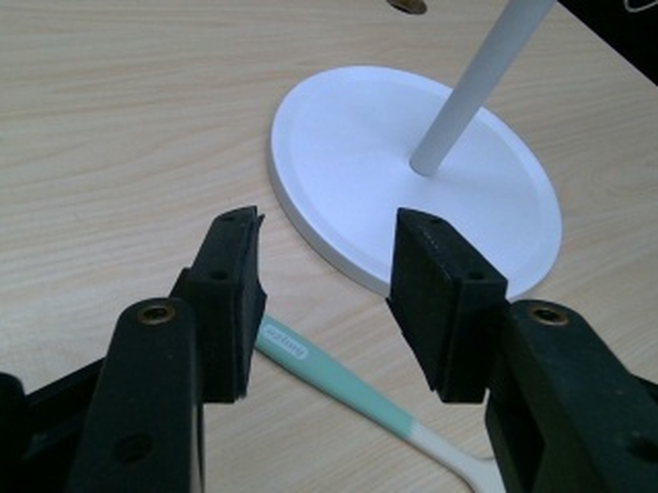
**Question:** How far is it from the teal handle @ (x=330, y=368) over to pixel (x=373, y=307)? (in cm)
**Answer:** 4.9

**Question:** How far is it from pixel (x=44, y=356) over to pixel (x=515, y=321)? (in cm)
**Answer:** 19.1

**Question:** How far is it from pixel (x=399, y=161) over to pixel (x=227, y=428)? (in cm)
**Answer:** 20.1

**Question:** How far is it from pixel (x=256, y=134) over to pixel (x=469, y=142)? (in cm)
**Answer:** 16.0

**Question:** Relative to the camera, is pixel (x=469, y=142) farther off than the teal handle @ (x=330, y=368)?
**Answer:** yes

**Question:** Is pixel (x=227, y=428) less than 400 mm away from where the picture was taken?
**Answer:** yes

